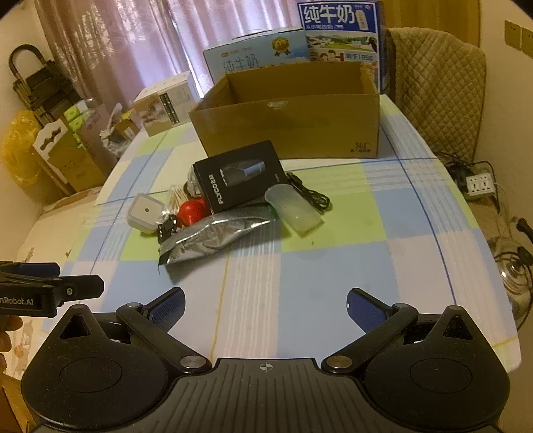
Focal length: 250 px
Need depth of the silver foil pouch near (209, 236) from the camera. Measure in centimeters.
32.5 centimeters, roughly.
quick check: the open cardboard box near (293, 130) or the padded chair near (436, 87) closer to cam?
The closer one is the open cardboard box.
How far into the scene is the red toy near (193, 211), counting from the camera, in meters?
Looks like 0.374 meters.
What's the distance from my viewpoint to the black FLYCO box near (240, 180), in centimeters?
34.8 centimeters.
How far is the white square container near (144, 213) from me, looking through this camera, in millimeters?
I'd say 395 millimeters.
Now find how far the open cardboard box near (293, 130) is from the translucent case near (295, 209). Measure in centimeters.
roughly 15.2 centimeters
